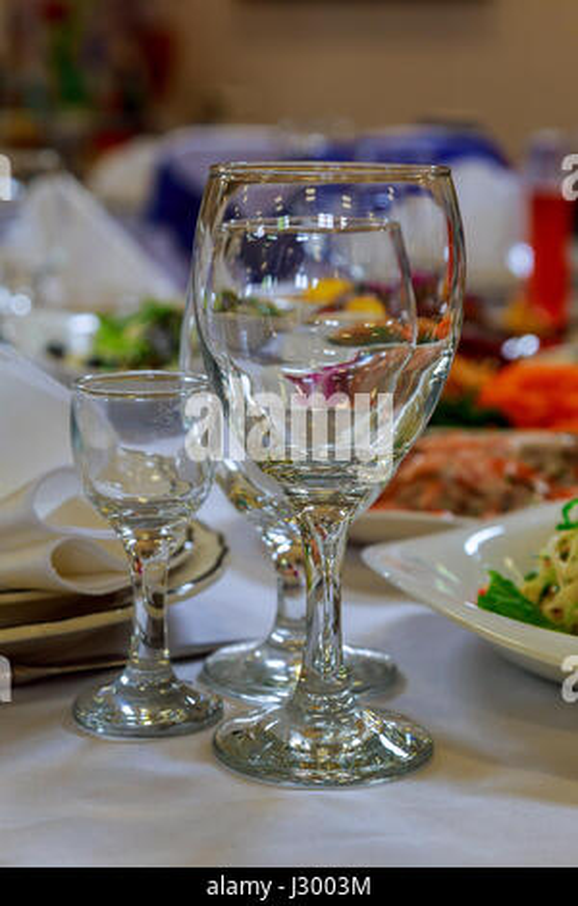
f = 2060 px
spatial distance the wine glass at (324,401) to the glass rim at (326,172): 6.5 centimetres
lens-to-glass rim at (326,172) distance: 57.3 centimetres
the wine glass at (324,401) z-depth: 56.4 centimetres
the glass base at (322,746) depth value: 59.5 centimetres
sensor-to-point (286,556) distance: 69.9 centimetres
